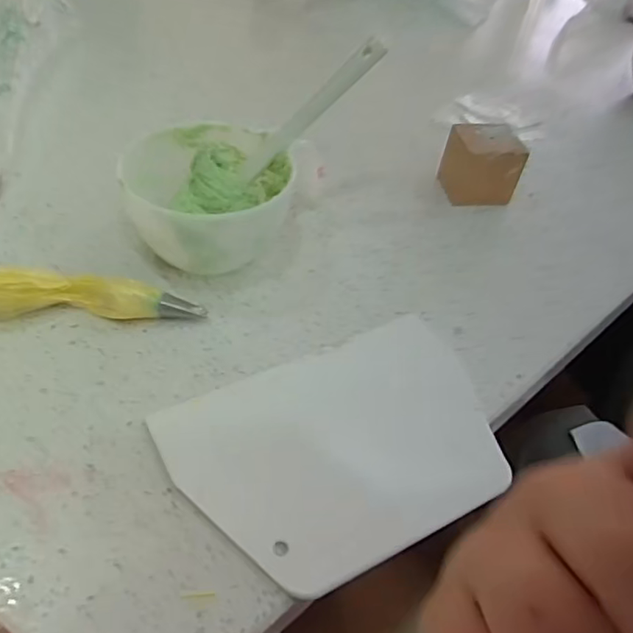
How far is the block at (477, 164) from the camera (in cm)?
48.8
